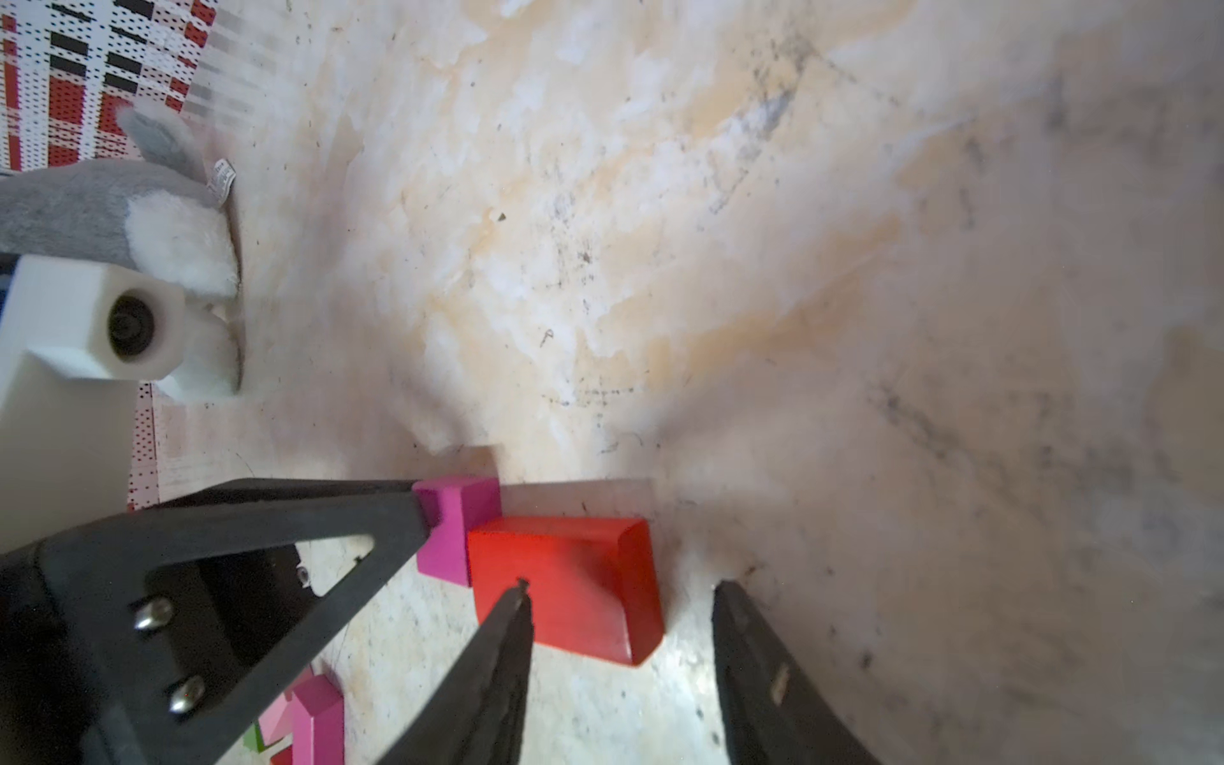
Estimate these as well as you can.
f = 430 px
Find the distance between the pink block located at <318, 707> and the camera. approximately 22.4 cm
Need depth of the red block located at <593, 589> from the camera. approximately 10.7 cm
